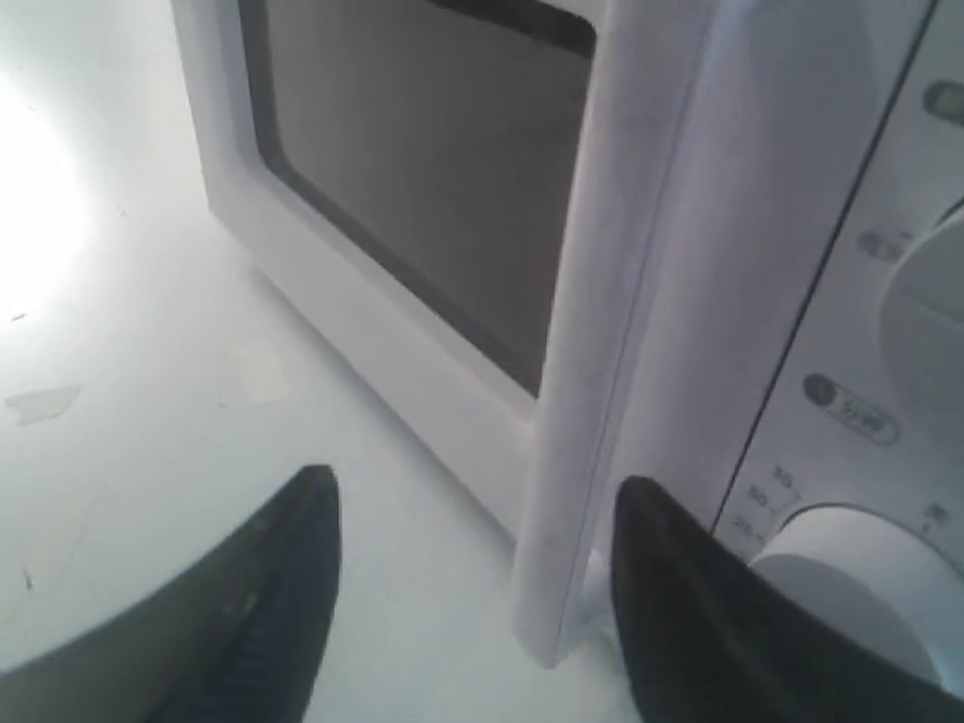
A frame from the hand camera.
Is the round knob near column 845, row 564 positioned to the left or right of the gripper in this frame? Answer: right
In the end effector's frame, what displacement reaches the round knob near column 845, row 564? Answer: 7.2 centimeters to the right, 2.2 centimeters down, 1.9 centimeters forward.
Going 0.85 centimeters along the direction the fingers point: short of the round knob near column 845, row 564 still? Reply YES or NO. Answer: YES.
